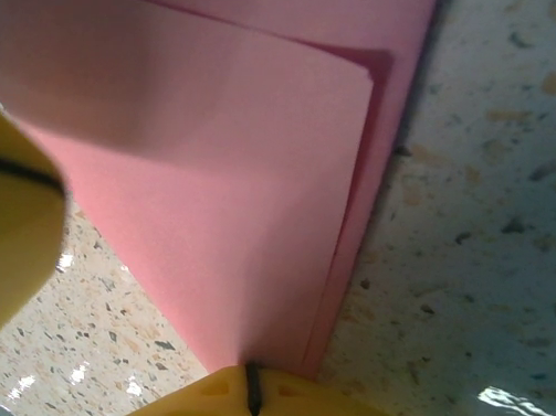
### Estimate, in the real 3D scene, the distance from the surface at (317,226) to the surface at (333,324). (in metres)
0.020 m

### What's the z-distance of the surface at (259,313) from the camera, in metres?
0.080 m

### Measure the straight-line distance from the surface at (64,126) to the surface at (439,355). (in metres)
0.077 m

